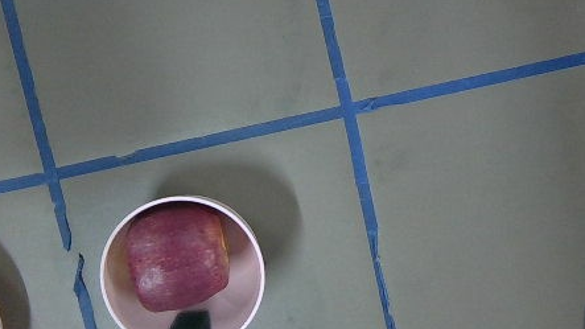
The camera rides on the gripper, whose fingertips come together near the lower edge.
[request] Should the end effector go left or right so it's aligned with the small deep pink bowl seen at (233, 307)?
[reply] Left.
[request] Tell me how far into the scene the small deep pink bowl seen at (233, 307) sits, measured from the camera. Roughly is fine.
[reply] About 482 millimeters.
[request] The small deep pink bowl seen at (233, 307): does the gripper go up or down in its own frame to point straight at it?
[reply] Down.
